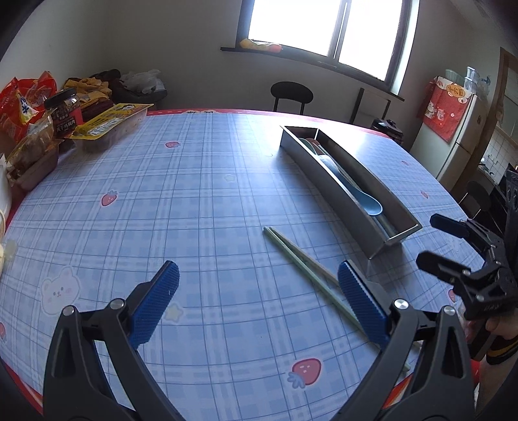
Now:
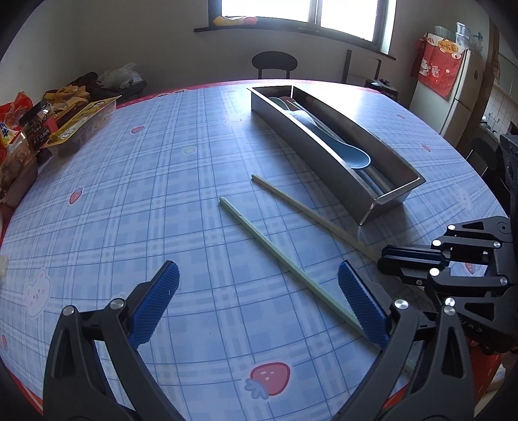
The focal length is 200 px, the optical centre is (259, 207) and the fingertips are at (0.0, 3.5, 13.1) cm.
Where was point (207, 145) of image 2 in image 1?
[245, 175]
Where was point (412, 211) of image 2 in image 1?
[408, 250]
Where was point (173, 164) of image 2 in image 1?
[216, 188]
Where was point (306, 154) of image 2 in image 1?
[331, 198]
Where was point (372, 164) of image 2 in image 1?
[383, 212]
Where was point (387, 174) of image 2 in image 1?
[391, 219]
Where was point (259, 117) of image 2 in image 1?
[288, 155]
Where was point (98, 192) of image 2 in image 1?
[137, 201]
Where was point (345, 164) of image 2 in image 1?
[363, 210]
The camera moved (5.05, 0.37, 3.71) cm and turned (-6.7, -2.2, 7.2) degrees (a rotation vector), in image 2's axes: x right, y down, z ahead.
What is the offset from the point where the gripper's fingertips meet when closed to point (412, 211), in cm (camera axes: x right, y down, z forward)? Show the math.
In image 1: (408, 250)
Lens distortion: too large to triangulate
Depth: about 18.1 cm
Right of the camera: about 17.8 cm
Down from the camera: about 0.4 cm
From the fingertips = (right, down, depth) - fingertips = (17.8, 0.4, 18.1) - (0.0, 3.5, 13.1) = (17.8, -3.1, 5.0) cm
Would the fingertips close on that exact spot? no
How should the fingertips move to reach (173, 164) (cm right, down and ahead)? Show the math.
In image 1: (216, 188)
Lens distortion: too large to triangulate
Depth: about 21.6 cm
Right of the camera: about -10.0 cm
Down from the camera: about -5.1 cm
From the fingertips = (right, down, depth) - fingertips = (-10.0, -5.1, 21.6) - (0.0, 3.5, 13.1) = (-10.0, -8.6, 8.5) cm
Would the fingertips close on that exact spot? no
